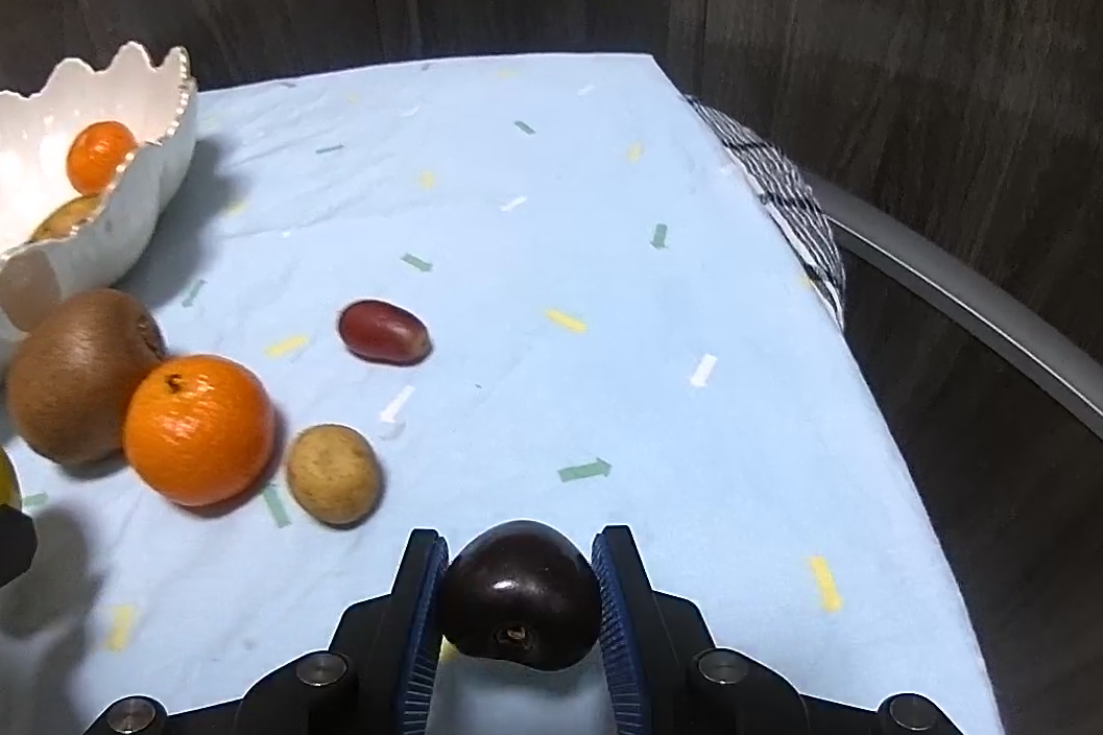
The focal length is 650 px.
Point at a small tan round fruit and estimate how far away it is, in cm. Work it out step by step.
Position in the image: (331, 461)
Edge pixels: (334, 425), (334, 525)
Size in the image = 525 - 425 = 100 px
True size ~ 2.7 cm
Distance = focal length * true size / size in the image = 650 * 2.7 / 100 = 17.6 cm
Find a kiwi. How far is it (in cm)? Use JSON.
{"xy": [76, 372], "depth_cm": 16.6}
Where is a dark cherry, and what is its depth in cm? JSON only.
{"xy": [522, 598], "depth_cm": 10.1}
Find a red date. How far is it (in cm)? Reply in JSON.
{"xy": [378, 330], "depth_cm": 20.6}
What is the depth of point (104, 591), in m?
0.16
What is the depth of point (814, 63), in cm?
31.4
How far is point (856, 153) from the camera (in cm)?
32.5
